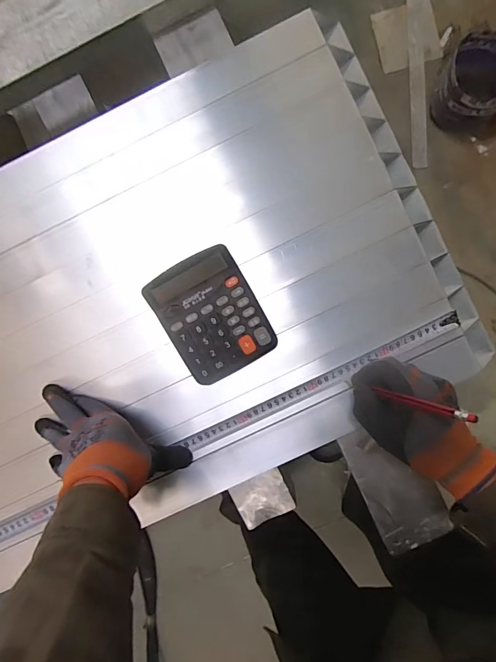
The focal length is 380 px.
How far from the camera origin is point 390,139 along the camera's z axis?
521 mm

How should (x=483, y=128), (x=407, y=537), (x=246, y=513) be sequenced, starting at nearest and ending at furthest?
1. (x=407, y=537)
2. (x=246, y=513)
3. (x=483, y=128)

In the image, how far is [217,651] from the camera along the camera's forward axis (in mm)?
1268

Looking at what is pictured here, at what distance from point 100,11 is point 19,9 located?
10.3 cm

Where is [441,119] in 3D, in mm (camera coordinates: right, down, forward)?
(629, -684, 1232)

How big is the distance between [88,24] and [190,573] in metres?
1.460

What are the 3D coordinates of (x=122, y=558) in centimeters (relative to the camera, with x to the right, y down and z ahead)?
(-10.9, 19.7, 32.8)

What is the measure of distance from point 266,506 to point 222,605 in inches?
33.92

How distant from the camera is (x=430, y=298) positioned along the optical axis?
18.59 inches

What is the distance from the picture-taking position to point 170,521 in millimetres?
1276

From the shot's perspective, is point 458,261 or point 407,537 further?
point 458,261

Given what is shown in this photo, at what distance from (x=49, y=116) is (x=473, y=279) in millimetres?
1204

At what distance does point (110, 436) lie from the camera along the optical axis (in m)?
0.426

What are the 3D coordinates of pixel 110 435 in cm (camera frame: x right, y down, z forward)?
(-15.3, 11.7, 42.6)

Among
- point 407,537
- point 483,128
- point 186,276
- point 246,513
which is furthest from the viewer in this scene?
point 483,128

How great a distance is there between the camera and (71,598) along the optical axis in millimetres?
275

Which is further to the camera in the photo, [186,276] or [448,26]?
[448,26]

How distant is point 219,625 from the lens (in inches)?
50.45

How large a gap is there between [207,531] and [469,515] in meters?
1.112

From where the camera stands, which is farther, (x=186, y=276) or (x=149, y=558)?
(x=149, y=558)

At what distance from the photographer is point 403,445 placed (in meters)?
0.386

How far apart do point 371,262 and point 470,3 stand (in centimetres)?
128.6

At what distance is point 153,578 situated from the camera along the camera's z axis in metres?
1.278
